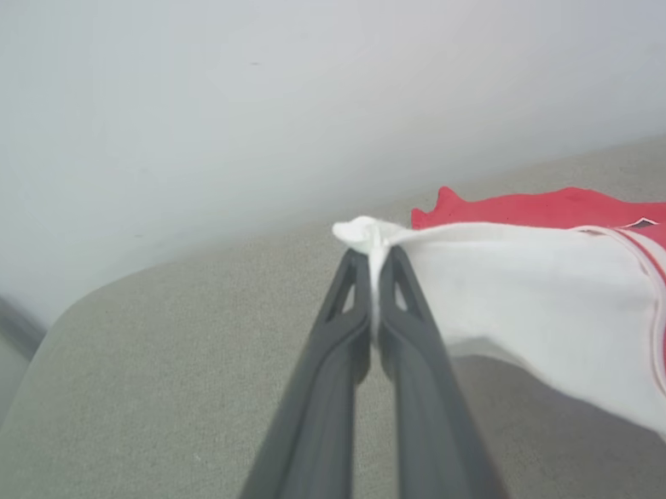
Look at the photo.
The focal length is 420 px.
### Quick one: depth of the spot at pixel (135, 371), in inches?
16.6 in or so.

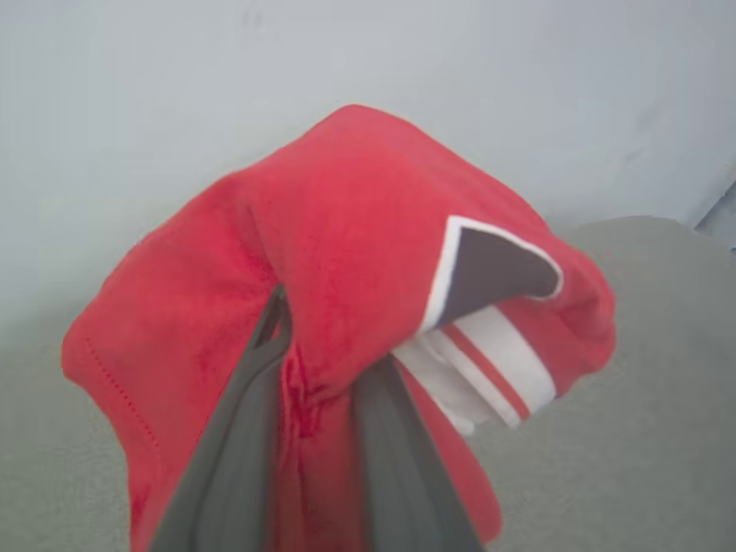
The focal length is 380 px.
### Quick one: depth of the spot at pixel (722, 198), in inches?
35.1 in or so.

